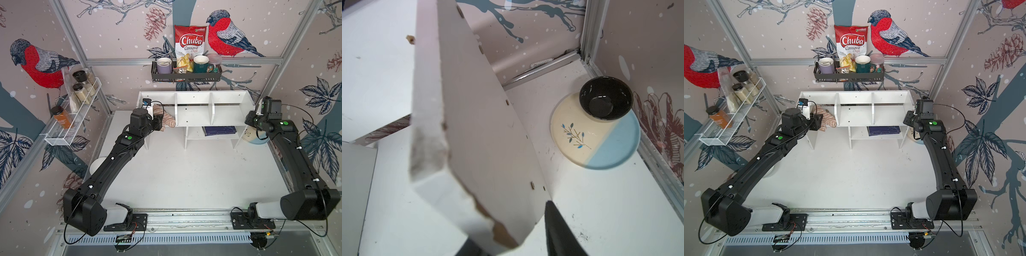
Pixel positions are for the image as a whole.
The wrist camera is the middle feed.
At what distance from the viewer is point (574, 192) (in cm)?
33.7

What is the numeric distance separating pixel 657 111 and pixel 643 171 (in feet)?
0.439

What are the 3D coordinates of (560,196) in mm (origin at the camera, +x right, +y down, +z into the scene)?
(114, 153, 342)

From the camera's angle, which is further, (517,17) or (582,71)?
(582,71)

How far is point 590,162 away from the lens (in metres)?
0.344

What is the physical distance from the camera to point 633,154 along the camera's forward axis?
32.1 centimetres

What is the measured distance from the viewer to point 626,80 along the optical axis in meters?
0.379

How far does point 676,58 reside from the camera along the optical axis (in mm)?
240

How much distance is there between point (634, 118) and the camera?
0.344 m

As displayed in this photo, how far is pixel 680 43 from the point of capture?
22.8 centimetres

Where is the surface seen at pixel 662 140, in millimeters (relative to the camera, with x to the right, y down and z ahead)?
(365, 30, 334)

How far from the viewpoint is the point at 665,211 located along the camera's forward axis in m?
0.279

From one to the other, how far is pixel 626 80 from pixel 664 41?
0.135 metres

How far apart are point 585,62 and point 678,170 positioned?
1.235 feet

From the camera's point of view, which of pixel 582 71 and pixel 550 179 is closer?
pixel 550 179

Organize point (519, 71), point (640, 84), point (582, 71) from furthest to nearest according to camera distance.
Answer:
point (519, 71) > point (582, 71) > point (640, 84)

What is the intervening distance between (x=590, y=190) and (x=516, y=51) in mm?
436

